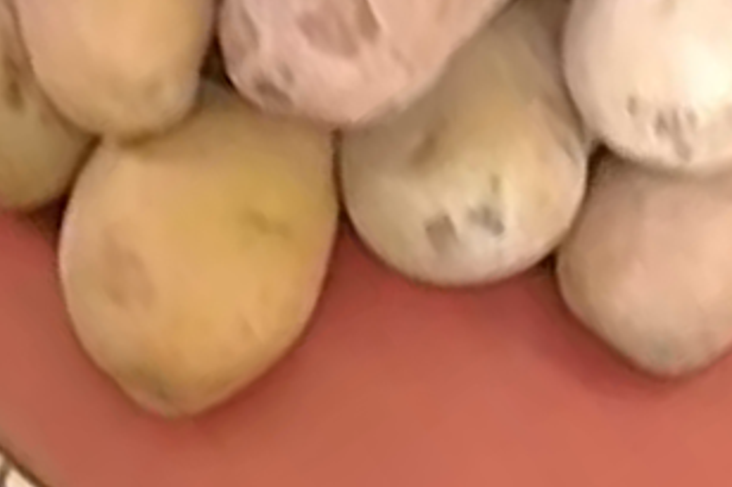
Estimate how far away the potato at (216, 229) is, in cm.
42.4
